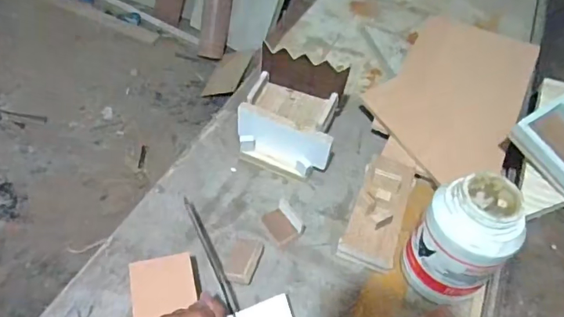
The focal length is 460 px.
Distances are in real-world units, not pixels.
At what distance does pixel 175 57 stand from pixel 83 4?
0.658 metres

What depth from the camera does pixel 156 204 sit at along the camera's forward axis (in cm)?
60.8

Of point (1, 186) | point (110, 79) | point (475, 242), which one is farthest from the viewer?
point (110, 79)

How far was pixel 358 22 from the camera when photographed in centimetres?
96.5

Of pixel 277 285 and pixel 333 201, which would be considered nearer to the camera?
pixel 277 285

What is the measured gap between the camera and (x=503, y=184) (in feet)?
1.546

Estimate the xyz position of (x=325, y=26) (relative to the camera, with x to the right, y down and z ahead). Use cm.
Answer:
(8.7, -26.0, 91.7)

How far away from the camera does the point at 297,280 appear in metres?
0.554

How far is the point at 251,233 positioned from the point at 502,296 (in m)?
0.298

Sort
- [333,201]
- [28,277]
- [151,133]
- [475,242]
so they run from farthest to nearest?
[151,133]
[28,277]
[333,201]
[475,242]

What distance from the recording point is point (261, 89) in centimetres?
70.0

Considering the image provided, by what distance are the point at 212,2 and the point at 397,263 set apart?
6.241ft

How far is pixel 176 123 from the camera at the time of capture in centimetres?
193.3

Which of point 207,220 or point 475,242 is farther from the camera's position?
point 207,220

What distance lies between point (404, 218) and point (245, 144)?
237 millimetres

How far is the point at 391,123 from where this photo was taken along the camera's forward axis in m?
0.743

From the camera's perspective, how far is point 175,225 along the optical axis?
591 mm

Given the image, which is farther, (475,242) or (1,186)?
(1,186)

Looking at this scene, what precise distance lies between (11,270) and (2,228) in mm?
162

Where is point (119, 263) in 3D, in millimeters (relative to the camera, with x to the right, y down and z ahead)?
(-190, 123, 544)

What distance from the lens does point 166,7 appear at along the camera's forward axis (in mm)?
2449

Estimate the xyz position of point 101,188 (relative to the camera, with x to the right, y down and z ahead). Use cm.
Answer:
(-66.5, 11.0, 170.6)

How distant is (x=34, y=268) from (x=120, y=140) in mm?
561
